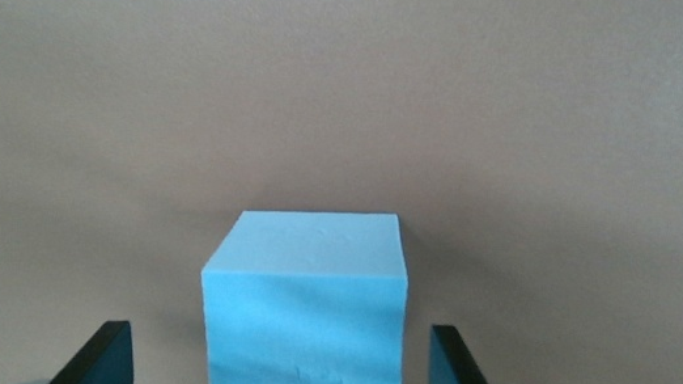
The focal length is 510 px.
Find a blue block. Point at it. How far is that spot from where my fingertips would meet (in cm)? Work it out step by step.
Where the fingertips would meet: pixel (285, 334), depth ≈ 16.4 cm
Blue block: pixel (305, 291), depth ≈ 13.8 cm
Forward = object depth - fingertip depth = 13.8 - 16.4 = -2.6 cm
Right of the fingertips ≈ 0.7 cm
Down from the fingertips ≈ -2.1 cm
Total distance = √(forward² + right² + down²) = √((-2.6)² + 0.7² + (-2.1)²) = 3.4 cm
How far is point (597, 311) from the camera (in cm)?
19.3
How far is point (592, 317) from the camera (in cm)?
19.3
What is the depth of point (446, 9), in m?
0.179
